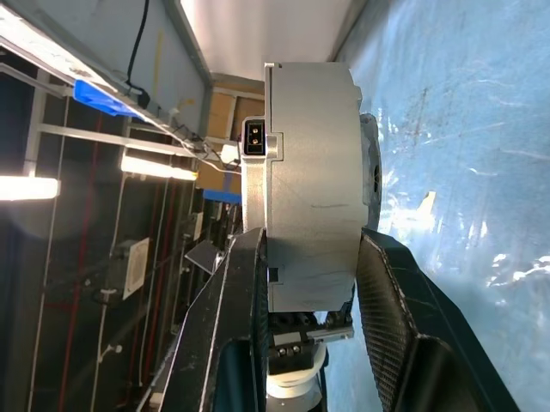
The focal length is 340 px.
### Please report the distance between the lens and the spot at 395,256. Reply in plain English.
Seen from the camera, the spot at 395,256 lies at a depth of 7.7cm.

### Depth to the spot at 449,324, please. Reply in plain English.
The camera sees the spot at 449,324 at a depth of 6.2cm.

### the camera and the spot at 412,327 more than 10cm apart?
no

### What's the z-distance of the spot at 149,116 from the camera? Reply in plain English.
In camera coordinates, the spot at 149,116 has a depth of 73.1cm.

